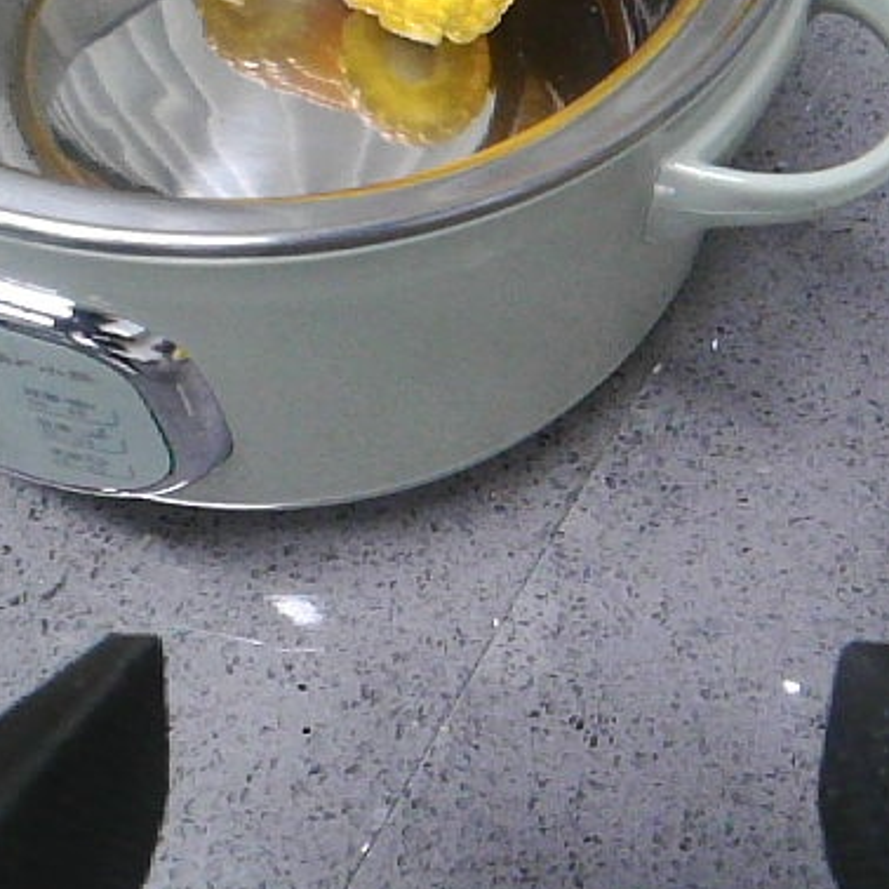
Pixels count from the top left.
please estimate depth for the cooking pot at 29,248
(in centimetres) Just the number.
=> 19.3
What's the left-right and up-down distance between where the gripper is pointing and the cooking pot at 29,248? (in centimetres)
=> 7.8 left / 3.0 up
